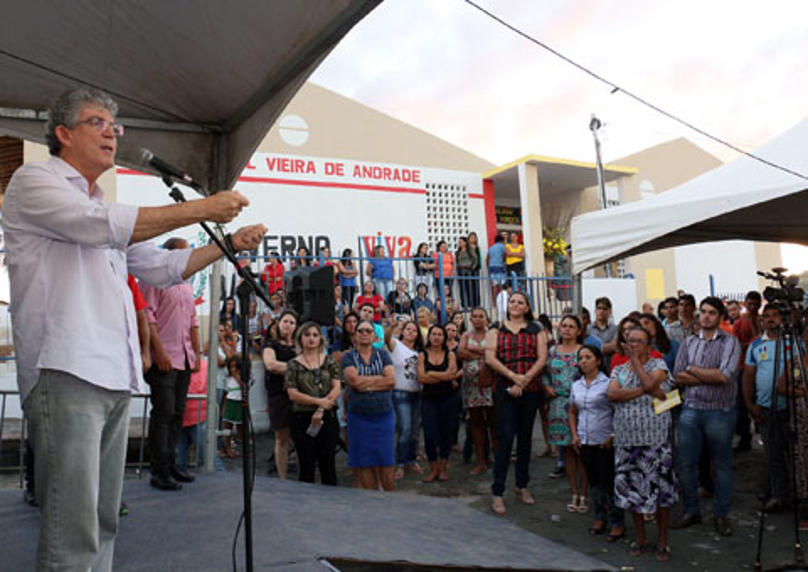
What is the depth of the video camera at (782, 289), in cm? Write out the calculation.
Endpoints: (762, 293), (807, 293)
Real span ≈ 30.0 cm
Apparent span = 807 - 762 = 45 px
Focal length ≈ 650 px
Distance from the camera = focal length * real span / apparent span = 650 * 30.0 / 45 = 433.3 cm
